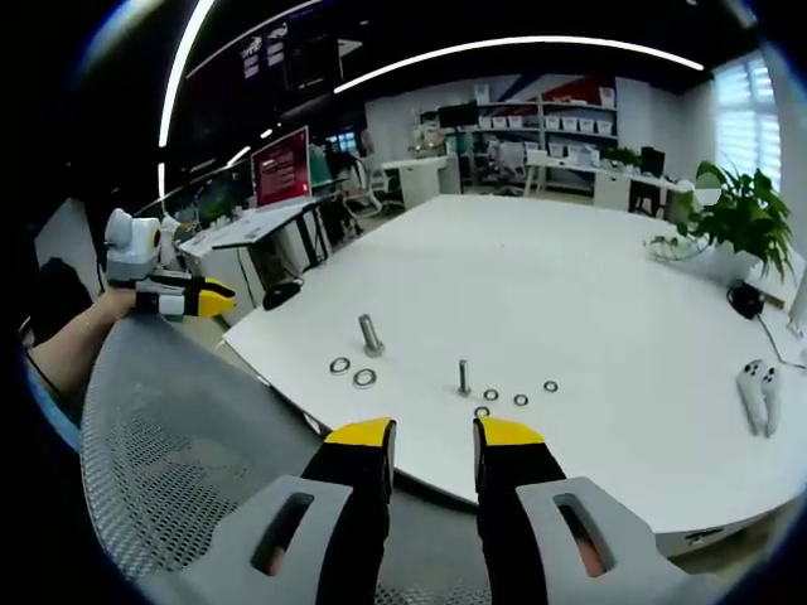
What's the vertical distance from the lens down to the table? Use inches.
Approximately 11.5 inches.

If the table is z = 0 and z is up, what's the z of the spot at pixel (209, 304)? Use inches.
Approximately 7.6 inches.

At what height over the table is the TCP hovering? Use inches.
Approximately 6.8 inches.

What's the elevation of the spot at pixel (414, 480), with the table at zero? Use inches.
Approximately 0.0 inches.

